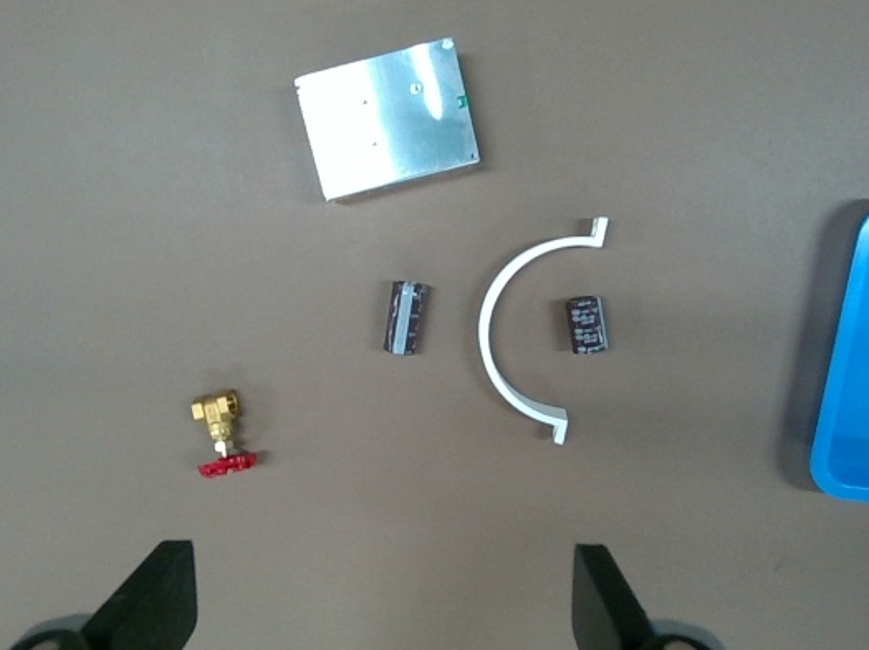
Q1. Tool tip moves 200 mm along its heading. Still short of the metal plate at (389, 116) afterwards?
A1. Yes.

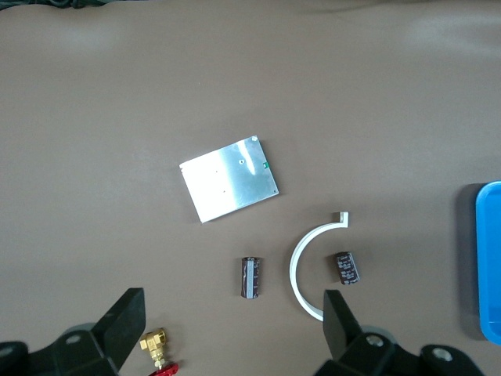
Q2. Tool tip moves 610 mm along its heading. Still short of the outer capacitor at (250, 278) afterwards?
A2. No.

